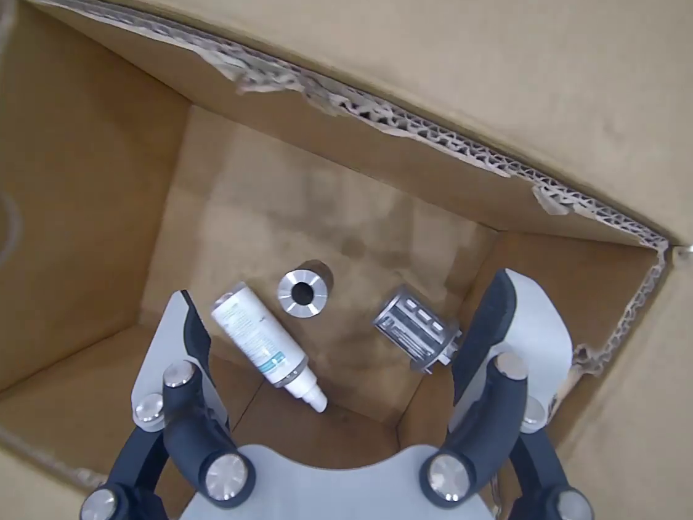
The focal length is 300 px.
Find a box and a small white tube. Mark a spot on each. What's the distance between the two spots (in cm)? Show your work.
Box: at (134, 193), depth ≈ 23.6 cm
Small white tube: at (244, 318), depth ≈ 25.5 cm
Difference across the image ≈ 13.1 cm
Depth difference = 25.5 − 23.6 = 1.9 cm
Total distance = √(difference across the image² + depth difference²) = √(13.1² + 1.9²) = 13.2 cm
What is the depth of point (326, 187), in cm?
26.7
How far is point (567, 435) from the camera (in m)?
0.128
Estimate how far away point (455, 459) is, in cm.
6.5
